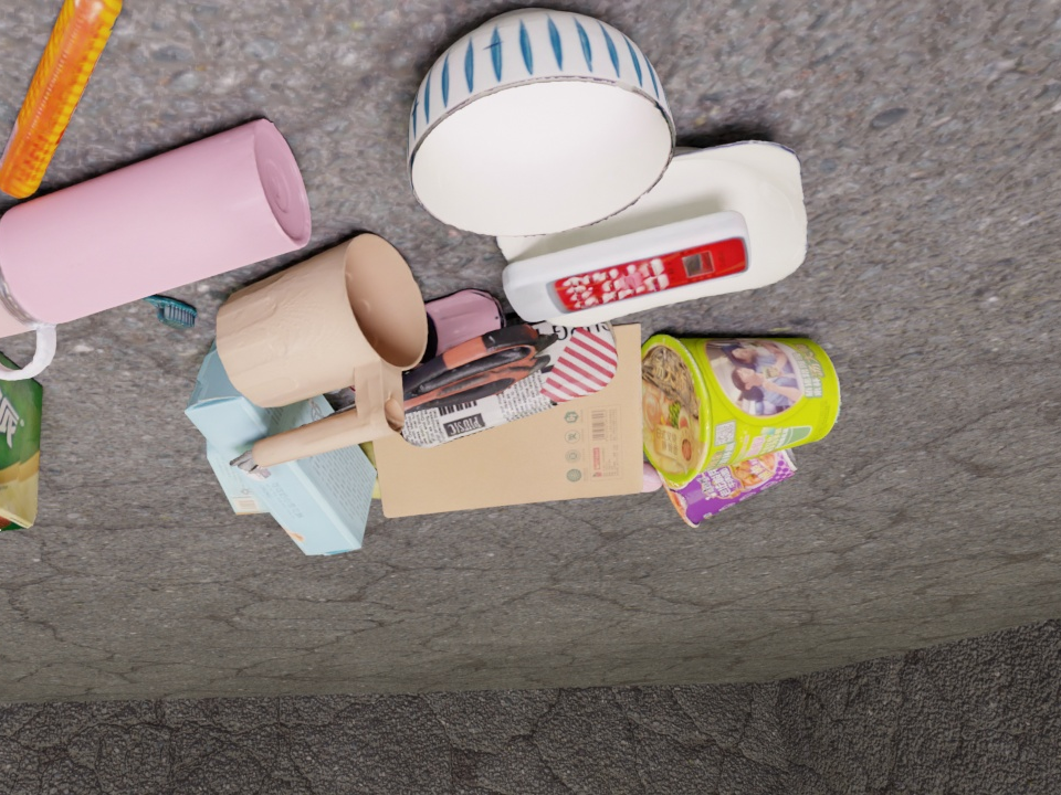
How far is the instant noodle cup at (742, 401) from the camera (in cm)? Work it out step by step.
Edges: (642, 410), (839, 410)
True span ≈ 14.8 cm
Span in the image = 839 - 642 = 197 px
Focal length ≈ 1010 px
Distance from the camera = focal length × true span / span in the image = 1010 × 14.8 / 197 = 75.9 cm
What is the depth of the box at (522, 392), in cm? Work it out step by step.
Edges: (405, 409), (614, 339)
True span ≈ 15.3 cm
Span in the image = √((614 - 405)² + (409 - 339)²) = 220 px
Distance from the camera = focal length × true span / span in the image = 1010 × 15.3 / 220 = 70.2 cm
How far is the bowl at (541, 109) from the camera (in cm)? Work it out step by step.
Edges: (409, 124), (674, 124)
True span ≈ 11.9 cm
Span in the image = 674 - 409 = 265 px
Distance from the camera = focal length × true span / span in the image = 1010 × 11.9 / 265 = 45.4 cm
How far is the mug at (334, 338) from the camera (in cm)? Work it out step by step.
Edges: (224, 369), (427, 318)
True span ≈ 12.7 cm
Span in the image = √((427 - 224)² + (369 - 318)²) = 209 px
Distance from the camera = focal length × true span / span in the image = 1010 × 12.7 / 209 = 61.4 cm
